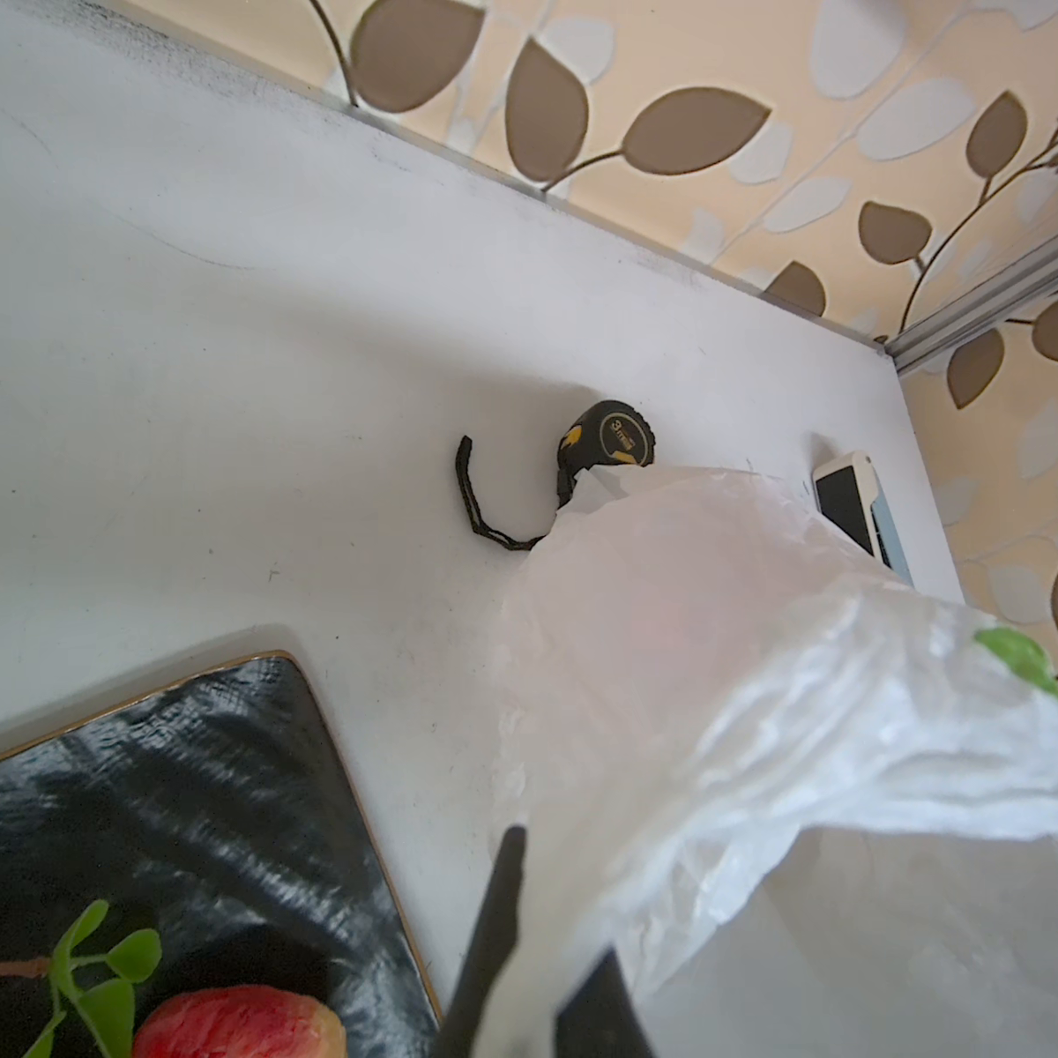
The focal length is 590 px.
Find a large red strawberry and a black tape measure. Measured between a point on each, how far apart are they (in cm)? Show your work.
Large red strawberry: pixel (221, 1023), depth ≈ 19.9 cm
Black tape measure: pixel (609, 438), depth ≈ 38.7 cm
Offset in the image plane ≈ 26.0 cm
Depth offset = 38.7 − 19.9 = 18.8 cm
Straight-line distance = √(offset in the image plane² + depth offset²) = √(26.0² + 18.8²) = 32.1 cm
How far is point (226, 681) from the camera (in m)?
0.25
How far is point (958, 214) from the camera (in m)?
0.57
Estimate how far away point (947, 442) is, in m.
0.72
